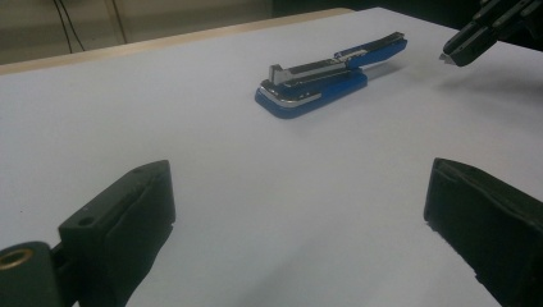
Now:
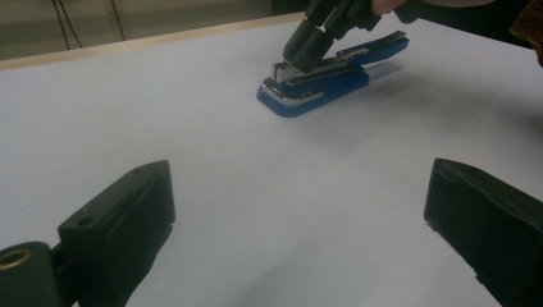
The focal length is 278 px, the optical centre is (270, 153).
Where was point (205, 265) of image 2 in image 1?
[202, 265]
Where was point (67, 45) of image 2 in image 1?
[70, 48]
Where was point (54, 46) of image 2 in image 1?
[57, 50]
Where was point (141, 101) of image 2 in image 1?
[141, 103]
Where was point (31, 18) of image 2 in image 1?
[34, 22]
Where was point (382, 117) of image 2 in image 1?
[380, 117]
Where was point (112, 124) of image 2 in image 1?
[111, 126]
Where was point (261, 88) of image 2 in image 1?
[259, 90]
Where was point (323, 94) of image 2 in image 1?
[321, 95]
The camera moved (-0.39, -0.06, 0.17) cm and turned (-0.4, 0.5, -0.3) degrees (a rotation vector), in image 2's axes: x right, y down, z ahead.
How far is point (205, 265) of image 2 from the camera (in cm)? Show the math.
Same point in image 1: (202, 265)
Lens distortion: small
Without the rotation = (202, 265) rotated by (0.4, -0.5, 0.3) degrees = (199, 263)
Disparity in x = 199 - 205 = -6 px, too small to triangulate
Depth by eye ≈ 15.4 cm
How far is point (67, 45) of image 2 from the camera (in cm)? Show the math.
Same point in image 1: (70, 48)
Lens distortion: small
Without the rotation = (70, 48) rotated by (0.4, -0.5, 0.3) degrees = (66, 44)
Disparity in x = 66 - 67 = -1 px, too small to triangulate
Depth by eye ≈ 120.1 cm
